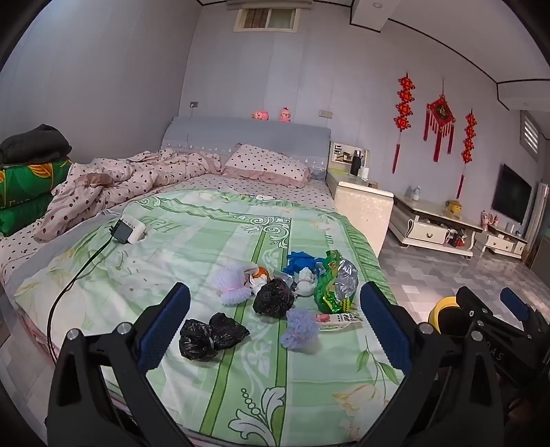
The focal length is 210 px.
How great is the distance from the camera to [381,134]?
2226 millimetres

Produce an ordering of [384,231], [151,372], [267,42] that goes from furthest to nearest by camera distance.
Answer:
1. [267,42]
2. [384,231]
3. [151,372]

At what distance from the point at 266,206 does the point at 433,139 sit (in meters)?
2.646

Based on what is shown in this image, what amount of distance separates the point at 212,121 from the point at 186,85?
81.5cm

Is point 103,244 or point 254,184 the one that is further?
point 254,184

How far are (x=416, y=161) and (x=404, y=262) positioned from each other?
146.1 centimetres

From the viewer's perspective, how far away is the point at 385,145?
2.267 m

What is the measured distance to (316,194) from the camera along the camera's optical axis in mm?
1540

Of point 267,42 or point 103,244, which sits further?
point 267,42

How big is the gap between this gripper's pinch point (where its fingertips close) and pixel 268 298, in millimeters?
242

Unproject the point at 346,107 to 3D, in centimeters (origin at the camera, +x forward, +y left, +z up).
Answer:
(217.8, -85.2, 140.5)

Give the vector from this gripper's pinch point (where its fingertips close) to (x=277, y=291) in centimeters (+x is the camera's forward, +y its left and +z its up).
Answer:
(24.3, -0.2, -8.9)

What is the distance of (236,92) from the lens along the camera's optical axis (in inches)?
89.67

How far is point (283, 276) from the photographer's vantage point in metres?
0.472

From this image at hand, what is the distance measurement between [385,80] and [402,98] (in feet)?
1.059

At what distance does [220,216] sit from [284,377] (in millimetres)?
688

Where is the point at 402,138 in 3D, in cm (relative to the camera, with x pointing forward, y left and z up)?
(218.8, -160.3, 108.7)

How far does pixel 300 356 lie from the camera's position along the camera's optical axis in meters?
0.288

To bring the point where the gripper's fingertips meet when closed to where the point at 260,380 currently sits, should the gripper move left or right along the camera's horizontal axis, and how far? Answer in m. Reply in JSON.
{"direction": "left", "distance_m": 0.022}

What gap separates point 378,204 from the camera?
4.614 ft

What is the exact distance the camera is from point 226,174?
1.827 m

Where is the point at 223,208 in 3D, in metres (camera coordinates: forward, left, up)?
(0.913, 0.230, 0.066)

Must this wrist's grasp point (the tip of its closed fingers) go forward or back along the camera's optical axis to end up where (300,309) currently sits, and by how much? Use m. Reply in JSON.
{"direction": "forward", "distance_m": 0.186}

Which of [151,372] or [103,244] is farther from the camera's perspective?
[103,244]

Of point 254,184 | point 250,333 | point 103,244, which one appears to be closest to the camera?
point 250,333

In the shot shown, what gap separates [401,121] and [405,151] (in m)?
0.386

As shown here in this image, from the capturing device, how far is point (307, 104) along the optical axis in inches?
88.14
